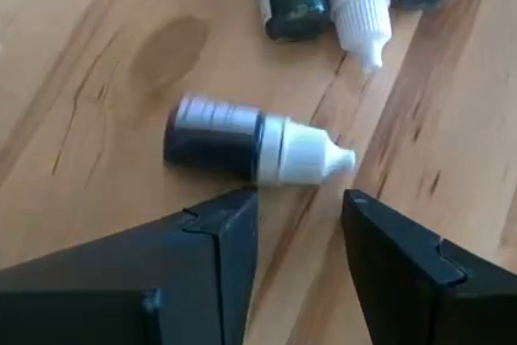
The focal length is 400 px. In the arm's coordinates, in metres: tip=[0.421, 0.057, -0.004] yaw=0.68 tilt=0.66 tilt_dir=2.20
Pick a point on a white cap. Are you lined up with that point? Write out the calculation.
White cap: at (302, 153)
Where the gripper would land if lowered vertically: (305, 202)
Error right in the picture ≈ -0.002 m
Error up in the picture ≈ 0.010 m
Picture right, in the arm's axes = (cos(yaw), sin(yaw)) = (cos(0.68), sin(0.68)) = (0.778, 0.629)
Picture up, in the arm's axes = (-sin(yaw), cos(yaw)) = (-0.629, 0.778)
Move = error right · picture right + error up · picture up = -0.002 · (0.778, 0.629) + 0.010 · (-0.629, 0.778) = (-0.008, 0.007) m
Goal = tip + move = (0.421, 0.057) + (-0.008, 0.007) = (0.413, 0.064) m
Distance to move = √((-0.008)² + 0.007²) = 0.011 m
Lined up (within 0.02 m)? 0.011 < 0.02, so yes
